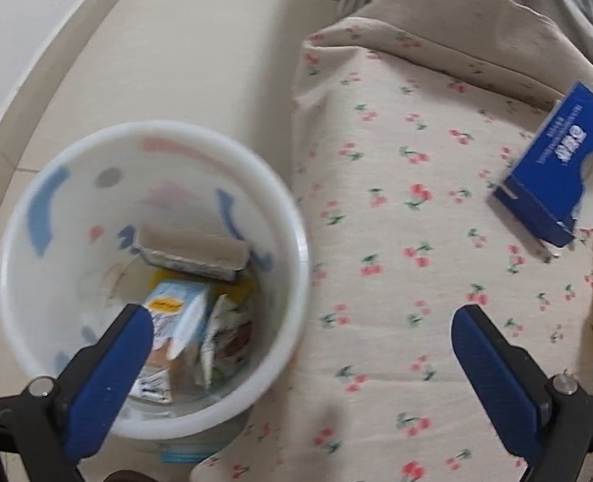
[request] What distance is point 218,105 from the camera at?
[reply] 0.602 m
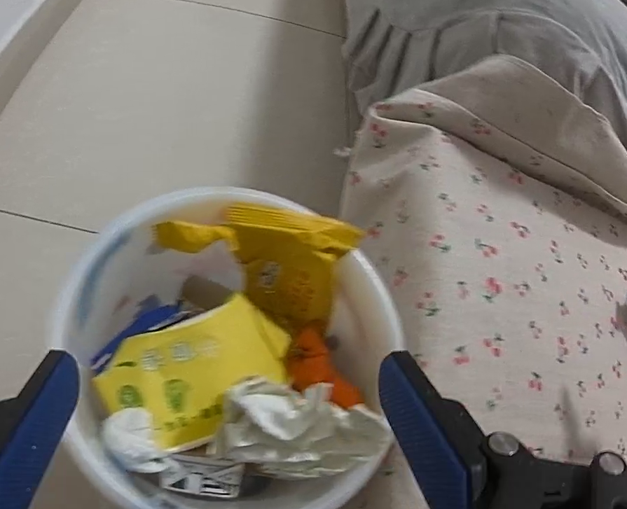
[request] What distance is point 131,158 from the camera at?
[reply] 0.578 m
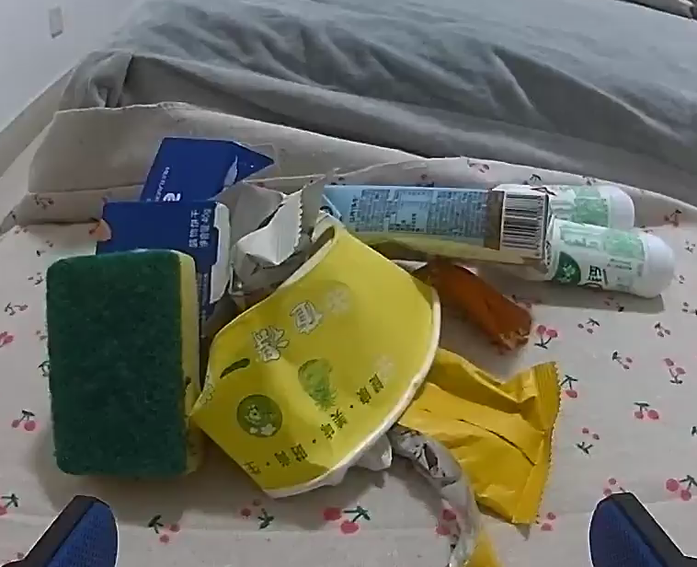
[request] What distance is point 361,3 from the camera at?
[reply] 0.452 m
